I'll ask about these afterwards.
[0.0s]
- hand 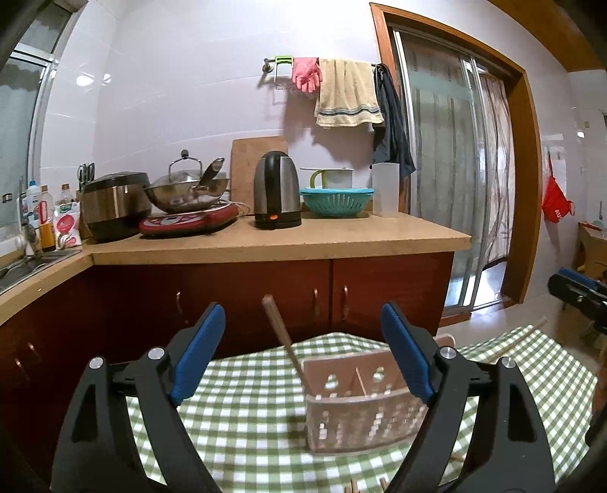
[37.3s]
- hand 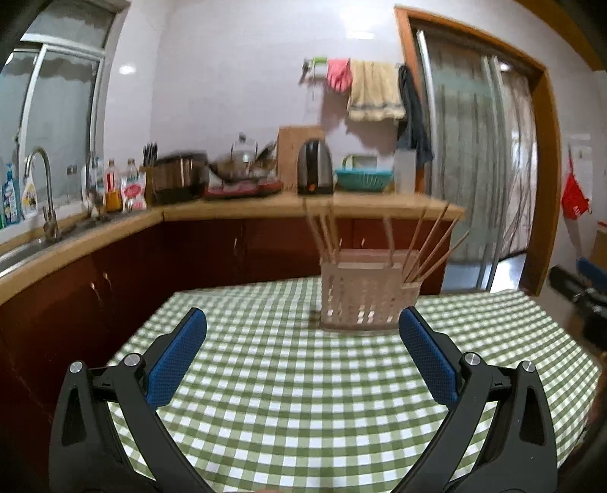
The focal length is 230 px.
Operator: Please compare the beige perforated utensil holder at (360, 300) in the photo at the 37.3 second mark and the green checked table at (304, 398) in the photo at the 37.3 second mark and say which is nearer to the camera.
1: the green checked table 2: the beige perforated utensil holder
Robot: 1
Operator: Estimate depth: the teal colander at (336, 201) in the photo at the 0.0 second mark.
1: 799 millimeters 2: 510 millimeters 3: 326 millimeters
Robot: 1
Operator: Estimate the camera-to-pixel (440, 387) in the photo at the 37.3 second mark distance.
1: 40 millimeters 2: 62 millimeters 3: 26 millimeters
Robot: 2
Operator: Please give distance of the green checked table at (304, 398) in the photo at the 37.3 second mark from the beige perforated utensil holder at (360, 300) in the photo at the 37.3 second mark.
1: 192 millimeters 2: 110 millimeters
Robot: 1
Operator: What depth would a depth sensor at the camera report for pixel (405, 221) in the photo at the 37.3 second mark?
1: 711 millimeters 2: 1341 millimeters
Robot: 1
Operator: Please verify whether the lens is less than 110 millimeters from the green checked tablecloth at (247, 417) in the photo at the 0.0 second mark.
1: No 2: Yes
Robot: 1
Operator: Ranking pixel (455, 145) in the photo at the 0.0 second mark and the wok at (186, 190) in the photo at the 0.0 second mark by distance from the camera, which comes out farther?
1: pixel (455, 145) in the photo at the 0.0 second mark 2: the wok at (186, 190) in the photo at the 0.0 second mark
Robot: 1
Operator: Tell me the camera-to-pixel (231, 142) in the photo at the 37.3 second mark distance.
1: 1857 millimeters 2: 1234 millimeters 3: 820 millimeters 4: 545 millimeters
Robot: 2
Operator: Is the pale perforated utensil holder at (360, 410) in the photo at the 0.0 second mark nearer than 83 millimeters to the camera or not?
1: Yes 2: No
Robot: 2
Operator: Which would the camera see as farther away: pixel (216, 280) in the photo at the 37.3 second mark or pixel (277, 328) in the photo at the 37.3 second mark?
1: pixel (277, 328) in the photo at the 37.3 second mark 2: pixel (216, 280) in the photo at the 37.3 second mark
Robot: 2
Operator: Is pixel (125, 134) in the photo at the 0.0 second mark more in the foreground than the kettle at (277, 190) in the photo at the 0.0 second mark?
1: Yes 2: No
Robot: 2
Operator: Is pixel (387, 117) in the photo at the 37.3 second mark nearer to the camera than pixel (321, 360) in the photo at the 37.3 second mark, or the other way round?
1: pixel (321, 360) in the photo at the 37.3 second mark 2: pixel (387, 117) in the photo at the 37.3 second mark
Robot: 1
